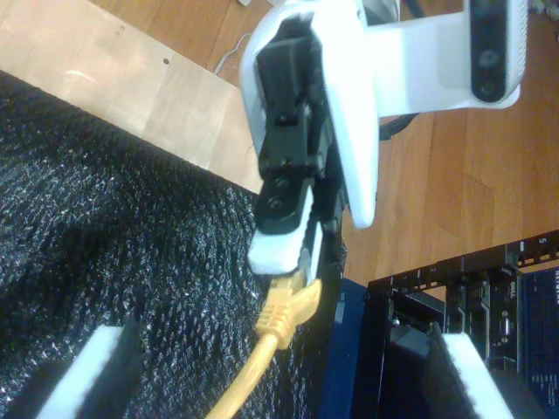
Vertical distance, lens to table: 18.4in
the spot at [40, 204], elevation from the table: 0.0in
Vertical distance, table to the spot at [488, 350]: 6.2in
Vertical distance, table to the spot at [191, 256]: 0.0in
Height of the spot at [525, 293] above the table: 7.5in
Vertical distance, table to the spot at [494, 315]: 6.4in
